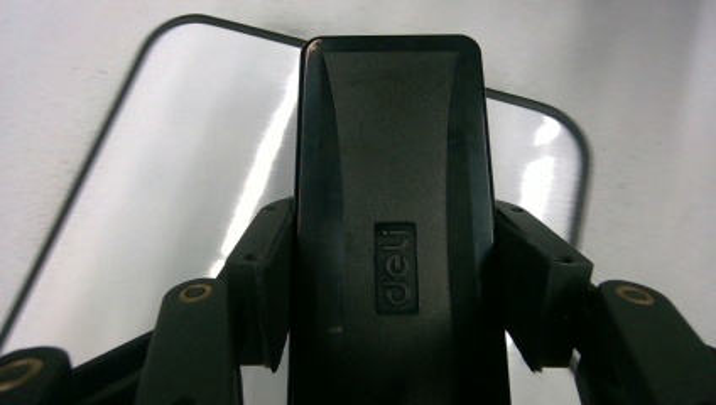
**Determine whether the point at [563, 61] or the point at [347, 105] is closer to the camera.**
It's the point at [347, 105].

